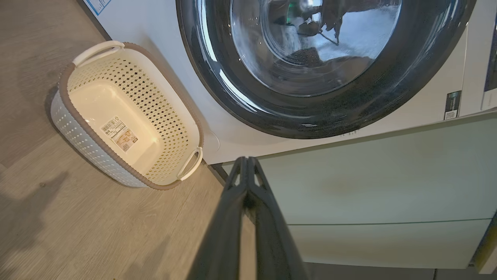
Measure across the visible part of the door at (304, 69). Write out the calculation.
Actual span ≈ 45.9 cm
Opposite edges: (193, 69), (439, 69)
Span in the image = 439 − 193 = 246 px
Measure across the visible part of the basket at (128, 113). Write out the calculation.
Actual span ≈ 29.8 cm
Opposite edges: (74, 59), (190, 176)
Span in the image = √((190 − 74)² + (176 − 59)²) = 165 px
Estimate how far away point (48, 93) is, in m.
0.364
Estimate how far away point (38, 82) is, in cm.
35.5
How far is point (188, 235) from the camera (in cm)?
58.5
